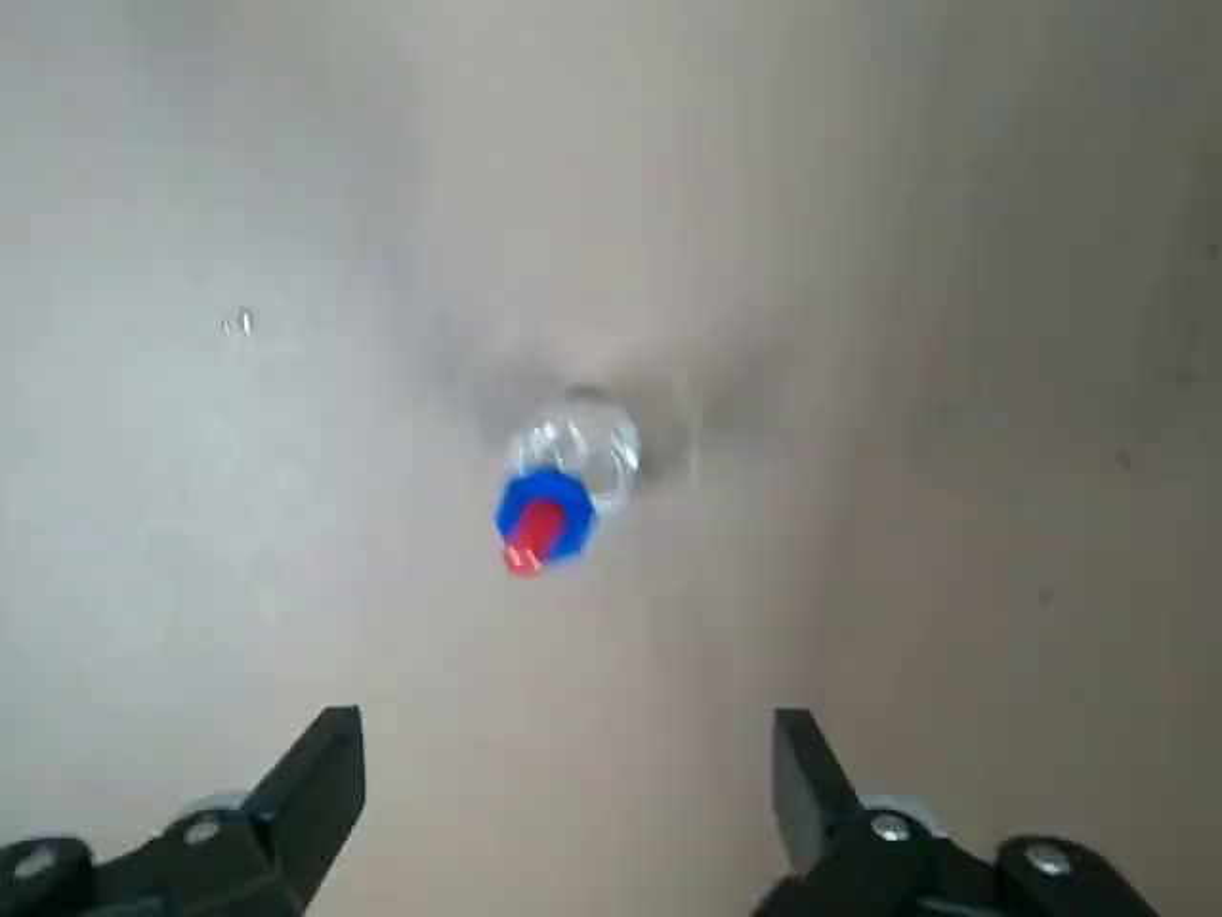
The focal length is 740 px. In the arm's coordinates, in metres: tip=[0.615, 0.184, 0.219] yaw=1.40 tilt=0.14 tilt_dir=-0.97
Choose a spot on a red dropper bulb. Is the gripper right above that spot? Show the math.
Red dropper bulb: pixel (537, 533)
Spot straight below the gripper: (642, 479)
Error right in the image: about -0.029 m
Error up in the image: about 0.008 m, ignoring height (the point only appears below the landing spot because of the viewpoint)
Image right, in the arm's axes = (cos(yaw), sin(yaw)) = (cos(1.40), sin(1.40)) = (0.170, 0.985)
Image up, in the arm's axes = (-sin(yaw), cos(yaw)) = (-0.985, 0.170)
Move = error right * image right + error up * image up = -0.029 * (0.170, 0.985) + 0.008 * (-0.985, 0.170) = (-0.013, -0.027) m
Goal = tip + move = (0.615, 0.184) + (-0.013, -0.027) = (0.602, 0.157) m
Distance to move = sqrt((-0.013)^2 + (-0.027)^2) = 0.030 m
Lined up (within 0.02 m)? 0.030 >= 0.02, so no
